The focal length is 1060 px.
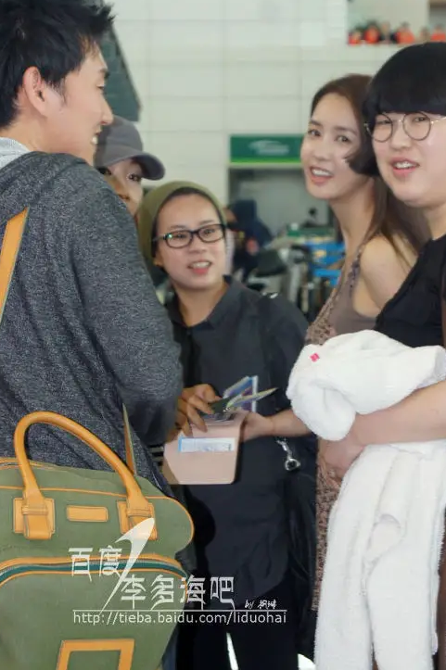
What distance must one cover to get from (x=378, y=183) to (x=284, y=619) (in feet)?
3.43

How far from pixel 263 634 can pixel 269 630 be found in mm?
16

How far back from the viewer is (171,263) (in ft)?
9.08

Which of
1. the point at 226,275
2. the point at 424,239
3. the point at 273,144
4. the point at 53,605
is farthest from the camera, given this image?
the point at 273,144

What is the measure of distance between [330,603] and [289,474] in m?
0.86

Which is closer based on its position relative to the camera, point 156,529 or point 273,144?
point 156,529

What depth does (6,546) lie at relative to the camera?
1441mm

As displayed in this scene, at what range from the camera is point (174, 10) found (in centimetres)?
1702

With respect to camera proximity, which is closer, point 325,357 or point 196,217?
point 325,357

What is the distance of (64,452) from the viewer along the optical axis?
5.23 ft

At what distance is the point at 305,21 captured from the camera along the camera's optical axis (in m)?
17.1

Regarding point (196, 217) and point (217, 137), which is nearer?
point (196, 217)

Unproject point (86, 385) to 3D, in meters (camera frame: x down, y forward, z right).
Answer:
(0.08, 1.61, -0.21)

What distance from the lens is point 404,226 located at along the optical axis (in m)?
2.36

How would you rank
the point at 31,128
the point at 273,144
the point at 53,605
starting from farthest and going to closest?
the point at 273,144 > the point at 31,128 > the point at 53,605

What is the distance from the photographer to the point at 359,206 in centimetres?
246

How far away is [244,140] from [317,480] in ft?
49.4

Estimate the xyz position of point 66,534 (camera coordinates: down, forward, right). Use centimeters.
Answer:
(27, 147, -22)

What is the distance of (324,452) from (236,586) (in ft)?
2.14

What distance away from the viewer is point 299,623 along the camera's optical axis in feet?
8.34

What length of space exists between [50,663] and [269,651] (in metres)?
1.14

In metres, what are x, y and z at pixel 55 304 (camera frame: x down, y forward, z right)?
(-0.05, 1.58, -0.25)

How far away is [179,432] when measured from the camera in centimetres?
231
